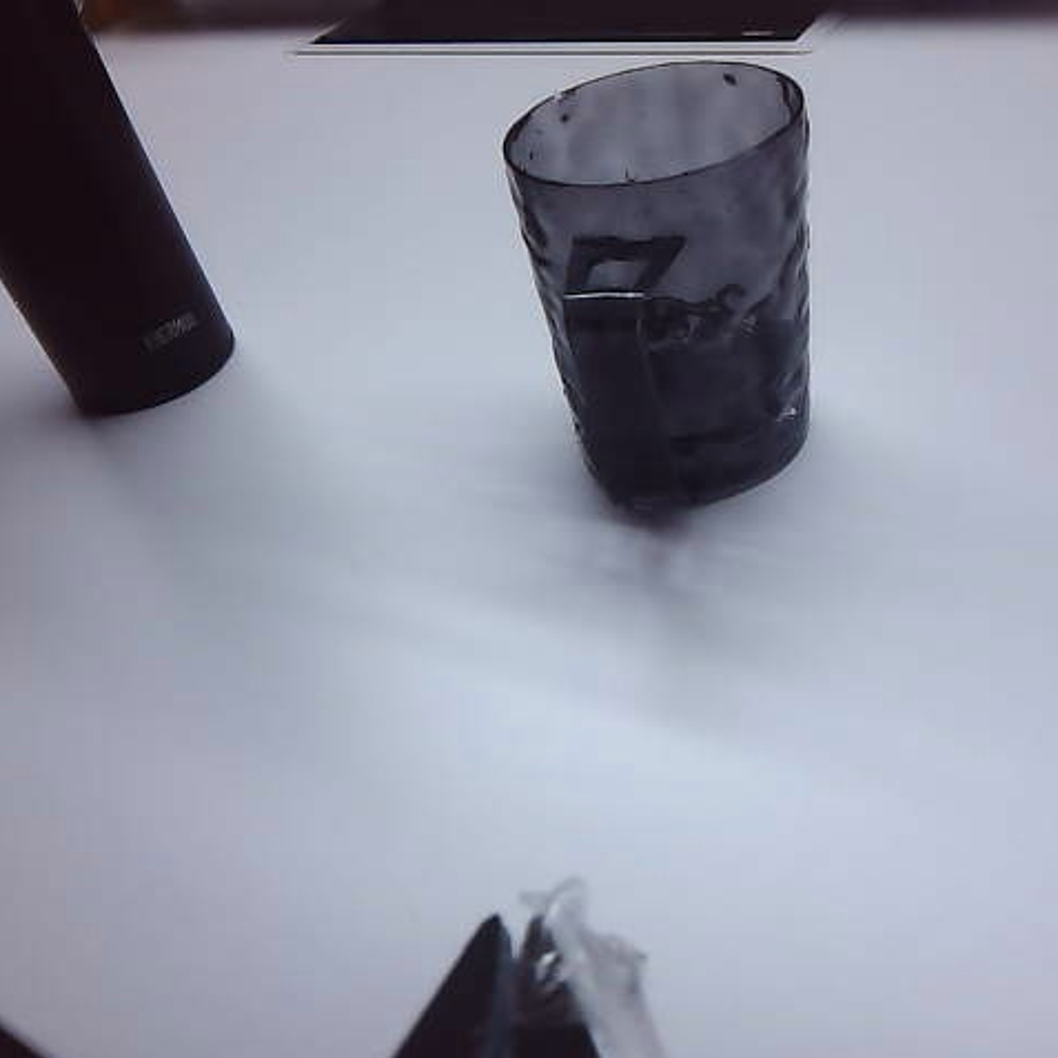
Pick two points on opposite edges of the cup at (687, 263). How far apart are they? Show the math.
Physical size ≈ 12.0 cm
Endpoints: (639, 70), (743, 488)
Apparent size = sqrt((743 - 639)^2 + (488 - 70)^2) = 431 px
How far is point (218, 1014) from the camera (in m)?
0.202
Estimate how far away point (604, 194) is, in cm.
23.0
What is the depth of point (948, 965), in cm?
18.5
